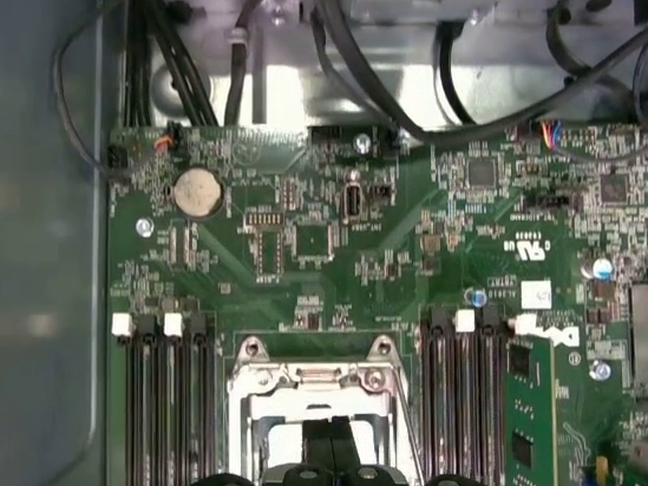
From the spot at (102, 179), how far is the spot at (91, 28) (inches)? 2.4 in
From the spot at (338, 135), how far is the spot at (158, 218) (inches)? 3.4 in
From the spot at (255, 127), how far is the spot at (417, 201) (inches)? 3.0 in
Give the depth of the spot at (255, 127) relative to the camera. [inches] 8.0 in
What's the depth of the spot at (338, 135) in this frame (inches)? 8.0 in
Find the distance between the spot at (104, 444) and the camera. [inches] 7.6 in
